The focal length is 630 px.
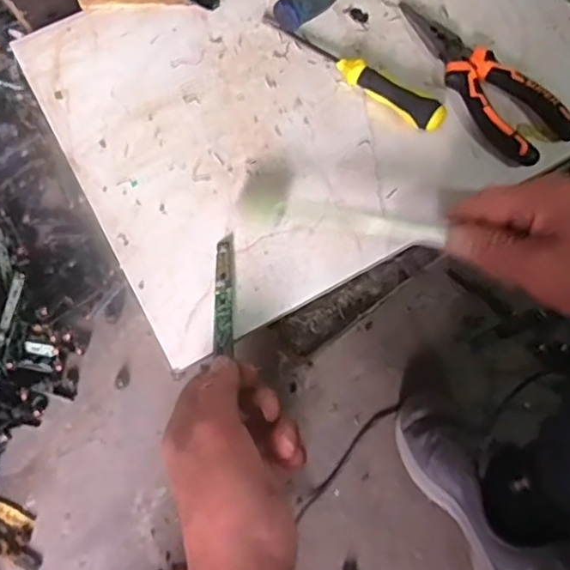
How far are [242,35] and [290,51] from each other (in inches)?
1.57

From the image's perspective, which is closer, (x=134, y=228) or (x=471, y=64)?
(x=134, y=228)

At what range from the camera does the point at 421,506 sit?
0.776 meters

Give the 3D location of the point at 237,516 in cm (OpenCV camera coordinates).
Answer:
(-2.4, 10.9, 30.8)

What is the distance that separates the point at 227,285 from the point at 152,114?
0.474 feet

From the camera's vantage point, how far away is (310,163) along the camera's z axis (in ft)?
1.434

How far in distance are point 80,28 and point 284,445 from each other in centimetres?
34.6

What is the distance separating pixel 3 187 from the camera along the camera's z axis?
87.2 cm

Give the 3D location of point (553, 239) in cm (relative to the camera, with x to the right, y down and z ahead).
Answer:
(13.8, -2.4, 33.6)

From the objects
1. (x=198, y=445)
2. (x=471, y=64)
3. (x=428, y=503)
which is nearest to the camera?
(x=198, y=445)

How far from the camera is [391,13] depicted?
48.1cm

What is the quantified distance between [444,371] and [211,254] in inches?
20.30

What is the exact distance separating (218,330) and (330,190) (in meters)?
0.125

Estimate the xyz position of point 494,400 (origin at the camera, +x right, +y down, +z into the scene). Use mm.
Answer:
(260, 142, 825)

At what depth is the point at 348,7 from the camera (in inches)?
19.02

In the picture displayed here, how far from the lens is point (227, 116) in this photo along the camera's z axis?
0.443 metres

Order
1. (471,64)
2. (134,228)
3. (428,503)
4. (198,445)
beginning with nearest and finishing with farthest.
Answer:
(198,445)
(134,228)
(471,64)
(428,503)

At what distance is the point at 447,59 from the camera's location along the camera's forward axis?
0.460 m

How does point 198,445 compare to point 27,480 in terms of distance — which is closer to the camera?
point 198,445

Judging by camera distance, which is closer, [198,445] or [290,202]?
[198,445]

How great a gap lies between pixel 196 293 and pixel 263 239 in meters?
0.057

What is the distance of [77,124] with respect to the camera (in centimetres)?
43.5

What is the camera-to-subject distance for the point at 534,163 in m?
0.431
